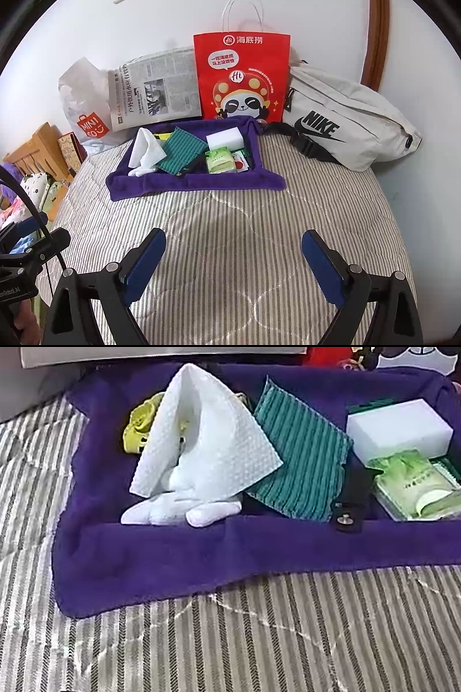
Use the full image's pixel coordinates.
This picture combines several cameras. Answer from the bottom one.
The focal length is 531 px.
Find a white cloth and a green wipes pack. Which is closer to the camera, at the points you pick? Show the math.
White cloth: pixel (206, 445), depth ≈ 34.6 cm
Green wipes pack: pixel (418, 488), depth ≈ 39.0 cm
Depths: 34.6 < 39.0
Answer: white cloth
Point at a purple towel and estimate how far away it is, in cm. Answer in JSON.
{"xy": [224, 557], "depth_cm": 32.3}
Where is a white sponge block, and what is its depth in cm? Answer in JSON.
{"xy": [400, 428], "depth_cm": 43.5}
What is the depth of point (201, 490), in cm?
33.8
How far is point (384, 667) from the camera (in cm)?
32.6
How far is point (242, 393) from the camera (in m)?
0.436
